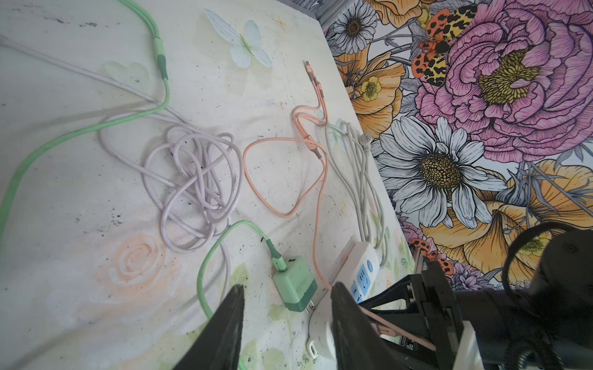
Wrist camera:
<question>The surface at (380, 281) vs the surface at (157, 195): is the first one nearer the camera?</question>
<answer>no</answer>
<question>Please estimate how far the surface at (368, 167) lies from the surface at (243, 104). [centimetres] Just the number.</question>
<answer>36</answer>
<question>Depth-wise, which is further back, the surface at (368, 167) or the surface at (77, 27)?</question>
<answer>surface at (368, 167)</answer>
<question>What is the distance between the camera and the surface at (243, 104)? [centimetres] Just the number.</question>
<answer>29</answer>
<question>What is the distance between the surface at (344, 40) and the surface at (77, 27), measured point to point? [centimetres] Just the number.</question>
<answer>62</answer>
